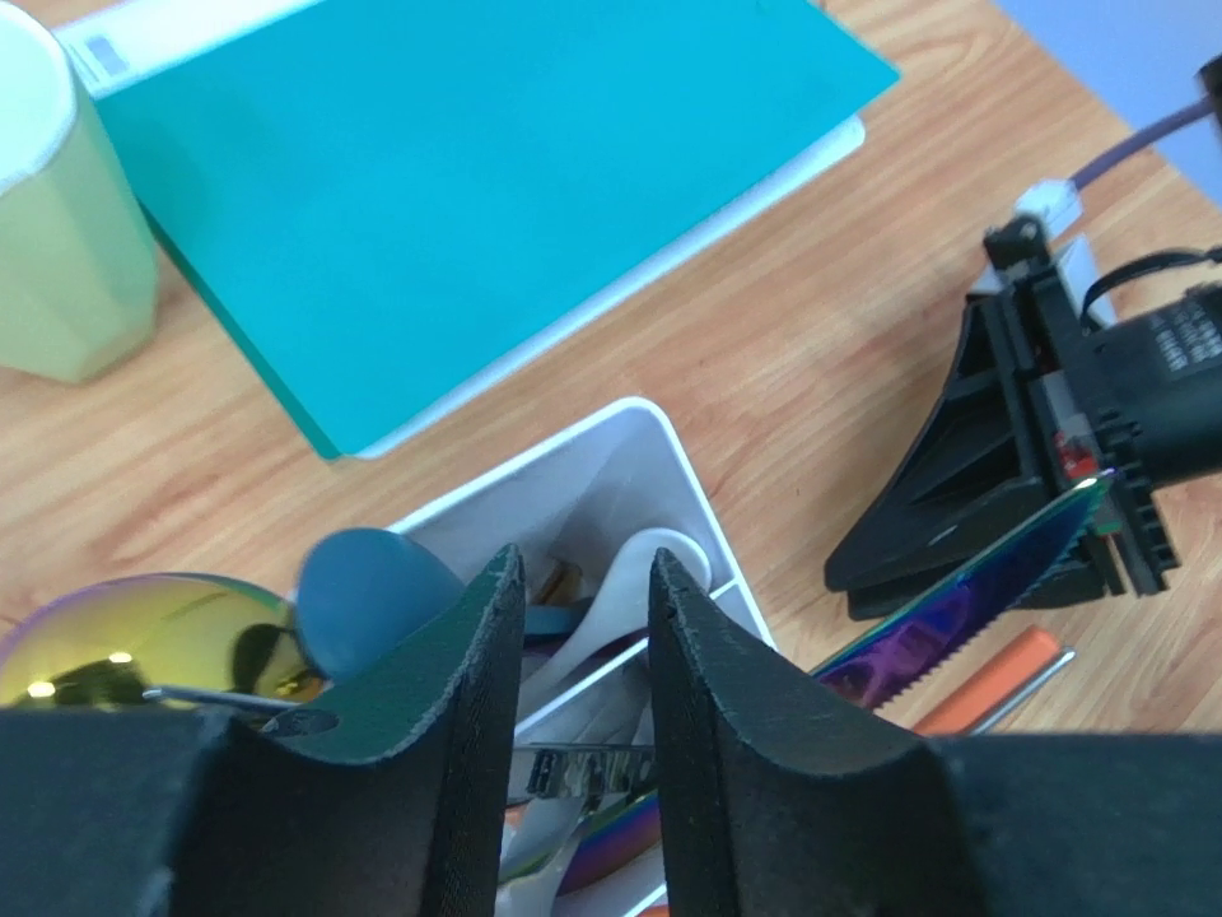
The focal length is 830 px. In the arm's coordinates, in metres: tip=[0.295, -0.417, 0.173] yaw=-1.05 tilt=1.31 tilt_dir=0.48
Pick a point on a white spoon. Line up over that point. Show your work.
White spoon: pixel (614, 619)
Where the gripper would land: (551, 644)
Gap right in the image ≈ 0.016 m
Gap up in the image ≈ 0.007 m
Image right, in the arm's axes = (cos(yaw), sin(yaw)) = (cos(-1.05), sin(-1.05)) = (0.498, -0.867)
Image up, in the arm's axes = (-sin(yaw), cos(yaw)) = (0.867, 0.498)
Move = gap right * image right + gap up * image up = 0.016 * (0.498, -0.867) + 0.007 * (0.867, 0.498) = (0.014, -0.010) m
Goal = tip + move = (0.295, -0.417) + (0.014, -0.010) = (0.309, -0.427) m
Distance to move = sqrt(0.014^2 + (-0.010)^2) = 0.017 m
Lined up to begin with (within 0.02 m)? 0.017 < 0.02, so yes
